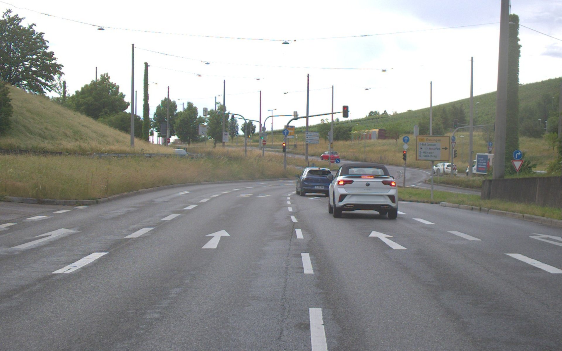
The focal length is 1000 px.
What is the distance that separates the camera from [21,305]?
32.8 ft

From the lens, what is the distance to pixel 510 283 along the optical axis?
39.6 feet

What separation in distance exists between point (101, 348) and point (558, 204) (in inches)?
1006

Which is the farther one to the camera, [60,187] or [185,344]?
[60,187]

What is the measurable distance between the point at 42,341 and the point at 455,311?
394cm

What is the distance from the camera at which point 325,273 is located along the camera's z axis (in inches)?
514

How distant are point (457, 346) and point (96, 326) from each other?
3109mm

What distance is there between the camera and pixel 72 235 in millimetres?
19045

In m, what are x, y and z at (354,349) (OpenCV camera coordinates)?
(0.58, 1.37, 7.79)

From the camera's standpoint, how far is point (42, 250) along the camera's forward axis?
53.3 ft

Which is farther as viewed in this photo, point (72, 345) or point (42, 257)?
point (42, 257)

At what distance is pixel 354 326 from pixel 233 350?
1.44 metres

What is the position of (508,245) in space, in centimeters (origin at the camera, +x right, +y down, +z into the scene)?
(404, 128, 1763)

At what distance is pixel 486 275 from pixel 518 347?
16.0ft

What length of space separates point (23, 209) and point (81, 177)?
767 centimetres

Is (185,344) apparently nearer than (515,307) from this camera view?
Yes

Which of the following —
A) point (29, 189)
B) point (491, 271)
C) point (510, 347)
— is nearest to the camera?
point (510, 347)

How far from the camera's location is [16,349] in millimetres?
7785

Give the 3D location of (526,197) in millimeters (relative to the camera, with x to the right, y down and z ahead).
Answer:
(8795, 903, 35711)

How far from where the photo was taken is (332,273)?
12.9 metres

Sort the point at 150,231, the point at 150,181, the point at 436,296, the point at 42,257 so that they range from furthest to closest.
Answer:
the point at 150,181 > the point at 150,231 > the point at 42,257 > the point at 436,296

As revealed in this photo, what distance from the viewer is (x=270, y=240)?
18217 mm

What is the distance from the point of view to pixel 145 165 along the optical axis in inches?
2015
